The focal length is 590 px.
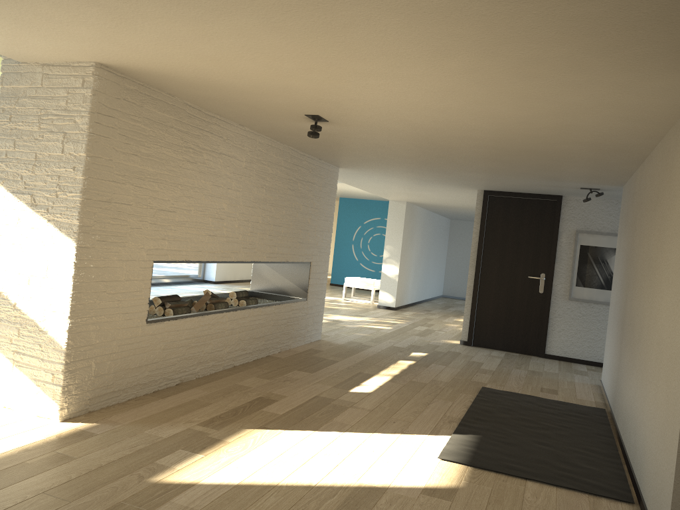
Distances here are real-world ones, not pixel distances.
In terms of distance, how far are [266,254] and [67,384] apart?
2.29 meters

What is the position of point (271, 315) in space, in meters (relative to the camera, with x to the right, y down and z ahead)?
(-0.63, 0.63, 5.46)

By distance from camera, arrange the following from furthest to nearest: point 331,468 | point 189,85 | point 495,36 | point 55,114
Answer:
1. point 189,85
2. point 55,114
3. point 331,468
4. point 495,36

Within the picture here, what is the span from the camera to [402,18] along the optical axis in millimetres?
2103

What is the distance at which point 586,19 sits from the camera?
1944 mm

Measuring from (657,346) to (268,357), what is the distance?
11.1ft

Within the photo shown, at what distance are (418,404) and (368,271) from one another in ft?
32.6

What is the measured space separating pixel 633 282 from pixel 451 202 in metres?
5.57

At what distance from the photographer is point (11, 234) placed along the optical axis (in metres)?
3.33

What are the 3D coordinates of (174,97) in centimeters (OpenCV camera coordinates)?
(-107, -97, 381)

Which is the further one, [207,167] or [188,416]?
[207,167]

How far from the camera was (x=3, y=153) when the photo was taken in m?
3.39

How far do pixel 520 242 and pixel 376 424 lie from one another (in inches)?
163

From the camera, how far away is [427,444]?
3.47m

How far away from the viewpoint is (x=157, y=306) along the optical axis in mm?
4498

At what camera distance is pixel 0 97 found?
3408 mm

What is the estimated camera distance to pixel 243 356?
5033mm

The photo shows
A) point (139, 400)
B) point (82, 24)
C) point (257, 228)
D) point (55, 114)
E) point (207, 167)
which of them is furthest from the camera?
point (257, 228)

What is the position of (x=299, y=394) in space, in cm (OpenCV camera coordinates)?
(-29, 106, 427)

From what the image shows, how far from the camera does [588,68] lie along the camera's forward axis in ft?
7.93

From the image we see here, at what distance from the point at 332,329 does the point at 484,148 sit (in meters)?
3.71

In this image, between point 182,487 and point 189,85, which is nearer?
point 182,487

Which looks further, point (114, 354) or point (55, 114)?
point (114, 354)
